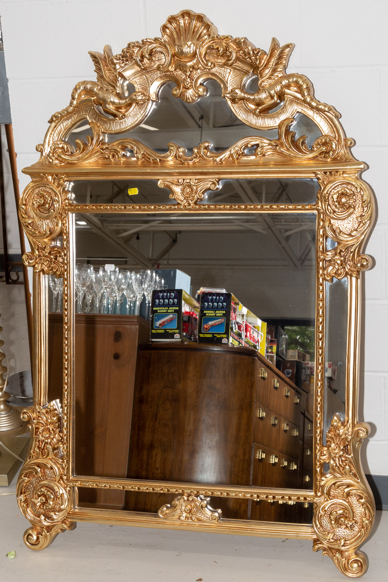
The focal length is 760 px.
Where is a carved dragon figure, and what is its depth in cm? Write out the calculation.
Position in the image: (277, 81)
Edges: (252, 73), (337, 112)
Size in pixels = sqrt((337 - 252)^2 + (112 - 73)^2) = 94 px
Physical size: about 26.8 cm
Distance from the camera = focal length * physical size / size in pixels = 760 * 26.8 / 94 = 216.7 cm
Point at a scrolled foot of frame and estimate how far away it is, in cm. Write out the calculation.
Position in the image: (343, 499)
Edges: (338, 414), (346, 575)
Size in pixels = sqrt((346 - 338)^2 + (575 - 414)^2) = 161 px
Physical size: about 45.2 cm
Distance from the camera = focal length * physical size / size in pixels = 760 * 45.2 / 161 = 213.4 cm
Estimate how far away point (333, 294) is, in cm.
217.6
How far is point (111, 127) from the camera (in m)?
2.280
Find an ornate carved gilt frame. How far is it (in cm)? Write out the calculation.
Position in the image: (188, 185)
Edges: (184, 10), (213, 528)
Size in pixels = sqrt((213 - 184)^2 + (528 - 10)^2) = 519 px
Physical size: about 150.6 cm
Distance from the camera = focal length * physical size / size in pixels = 760 * 150.6 / 519 = 220.5 cm
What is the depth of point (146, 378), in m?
2.257
